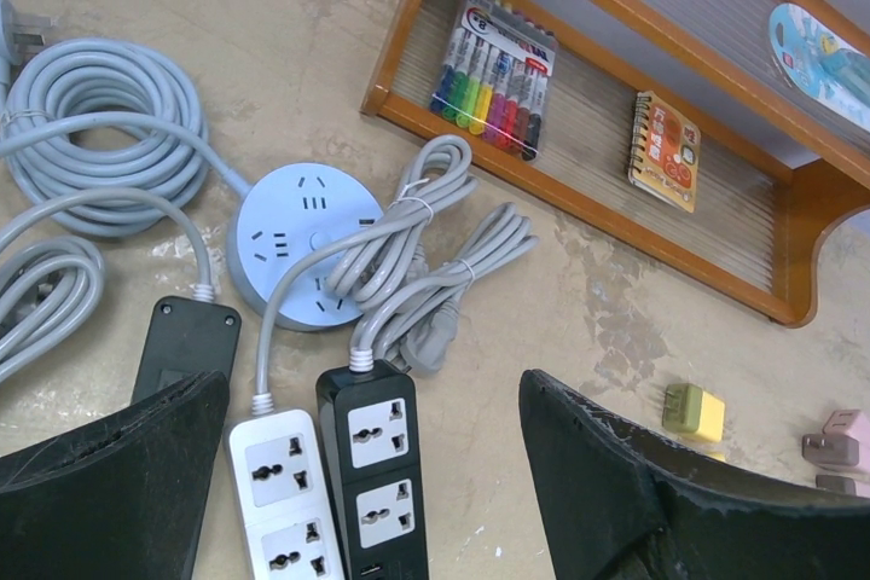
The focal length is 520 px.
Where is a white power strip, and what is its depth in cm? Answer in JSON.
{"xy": [271, 441], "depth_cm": 29.5}
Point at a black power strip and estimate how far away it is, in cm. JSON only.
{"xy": [366, 399], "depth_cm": 28.0}
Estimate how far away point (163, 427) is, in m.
0.108
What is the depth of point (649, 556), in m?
0.073
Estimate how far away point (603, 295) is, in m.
0.464
